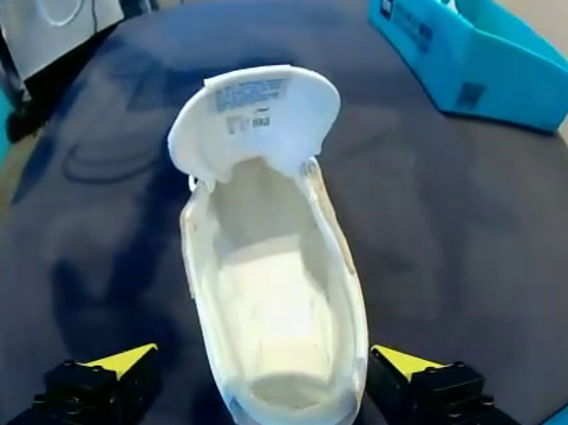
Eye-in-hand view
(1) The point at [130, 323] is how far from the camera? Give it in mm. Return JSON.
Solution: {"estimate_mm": 215}
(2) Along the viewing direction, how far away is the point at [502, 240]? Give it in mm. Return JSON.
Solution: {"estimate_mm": 252}
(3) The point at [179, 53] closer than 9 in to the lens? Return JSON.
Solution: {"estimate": false}
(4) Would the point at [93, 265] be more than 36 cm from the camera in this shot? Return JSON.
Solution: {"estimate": false}
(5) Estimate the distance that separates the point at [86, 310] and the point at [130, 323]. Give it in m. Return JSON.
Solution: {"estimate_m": 0.055}
